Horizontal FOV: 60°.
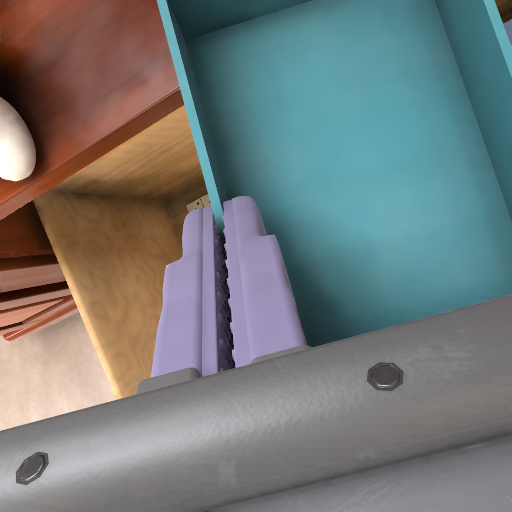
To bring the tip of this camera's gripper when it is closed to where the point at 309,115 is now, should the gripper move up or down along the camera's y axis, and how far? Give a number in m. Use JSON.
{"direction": "up", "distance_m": 0.044}

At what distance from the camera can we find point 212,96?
175 millimetres

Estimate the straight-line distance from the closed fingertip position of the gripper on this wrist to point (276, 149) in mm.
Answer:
40

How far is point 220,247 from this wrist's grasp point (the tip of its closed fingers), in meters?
0.02

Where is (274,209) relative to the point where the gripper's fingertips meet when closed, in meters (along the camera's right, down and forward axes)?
(0.017, -0.008, 0.016)

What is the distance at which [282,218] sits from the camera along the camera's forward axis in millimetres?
168

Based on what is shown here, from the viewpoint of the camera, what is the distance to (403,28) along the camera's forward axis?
17.0 cm

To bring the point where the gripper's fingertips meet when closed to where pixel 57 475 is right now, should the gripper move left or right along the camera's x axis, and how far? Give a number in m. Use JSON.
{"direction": "left", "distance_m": 0.017}

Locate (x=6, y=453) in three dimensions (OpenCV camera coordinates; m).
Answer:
(-0.037, 0.029, 0.065)

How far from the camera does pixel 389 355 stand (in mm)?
61

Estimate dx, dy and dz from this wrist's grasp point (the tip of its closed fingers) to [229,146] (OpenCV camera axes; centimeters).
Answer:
(0.0, -3.3, 2.0)

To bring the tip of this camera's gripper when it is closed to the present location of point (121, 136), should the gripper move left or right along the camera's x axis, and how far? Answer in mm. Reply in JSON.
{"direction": "left", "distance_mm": 67}

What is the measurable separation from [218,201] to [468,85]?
0.339 ft

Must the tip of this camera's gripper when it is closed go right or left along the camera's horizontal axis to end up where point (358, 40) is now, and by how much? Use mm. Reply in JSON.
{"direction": "right", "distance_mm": 50}

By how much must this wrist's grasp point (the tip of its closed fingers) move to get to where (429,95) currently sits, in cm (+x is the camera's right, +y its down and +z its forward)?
(7.5, -5.1, 1.5)

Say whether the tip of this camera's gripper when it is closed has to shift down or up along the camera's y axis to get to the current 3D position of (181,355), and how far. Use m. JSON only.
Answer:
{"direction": "down", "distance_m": 0.030}

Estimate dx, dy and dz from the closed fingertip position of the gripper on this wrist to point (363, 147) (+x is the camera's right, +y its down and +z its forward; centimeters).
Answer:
(5.1, -3.1, 1.5)

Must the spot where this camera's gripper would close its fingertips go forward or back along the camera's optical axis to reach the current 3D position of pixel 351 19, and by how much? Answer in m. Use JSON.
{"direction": "forward", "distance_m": 0.021}

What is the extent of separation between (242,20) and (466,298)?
136 mm

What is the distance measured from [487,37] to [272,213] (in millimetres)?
91
